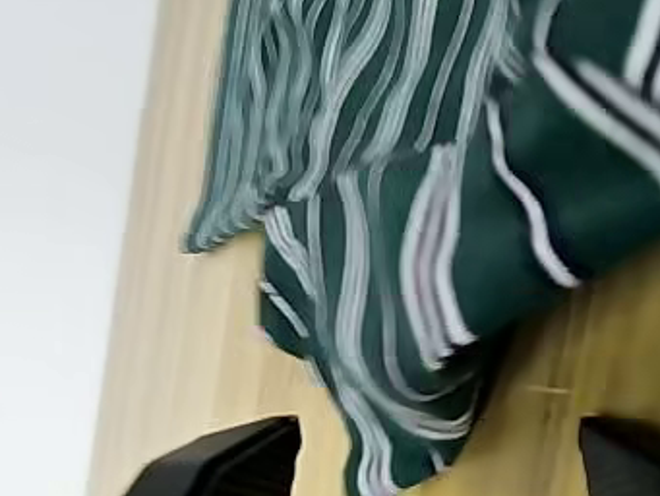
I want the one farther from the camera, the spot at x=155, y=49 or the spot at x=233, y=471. the spot at x=155, y=49
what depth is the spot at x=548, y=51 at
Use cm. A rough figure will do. 9 cm
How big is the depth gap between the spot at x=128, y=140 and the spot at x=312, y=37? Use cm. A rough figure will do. 44 cm
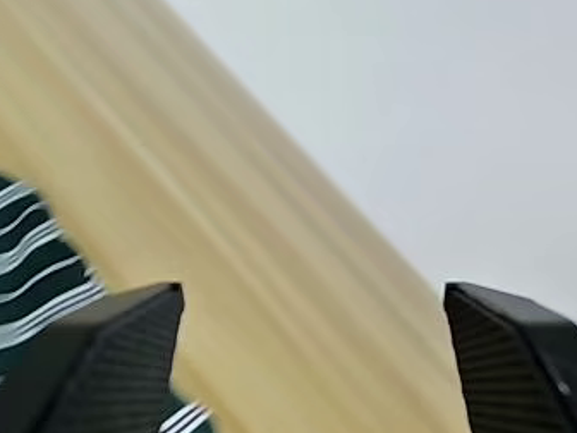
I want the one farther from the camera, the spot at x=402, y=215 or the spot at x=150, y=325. the spot at x=402, y=215
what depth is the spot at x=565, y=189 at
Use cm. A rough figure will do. 58 cm
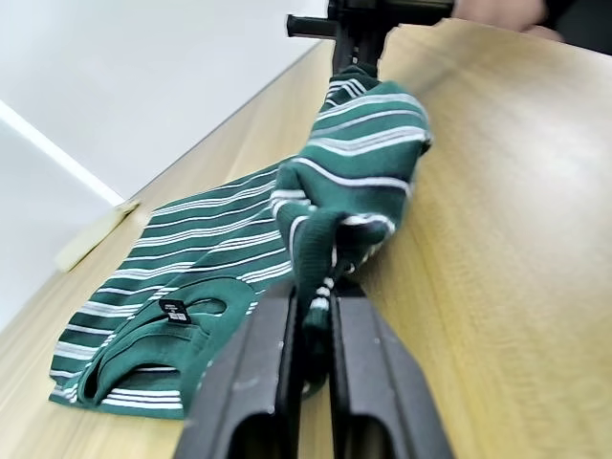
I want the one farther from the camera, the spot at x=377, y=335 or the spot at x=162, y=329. the spot at x=162, y=329
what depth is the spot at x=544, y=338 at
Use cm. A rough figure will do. 10 cm
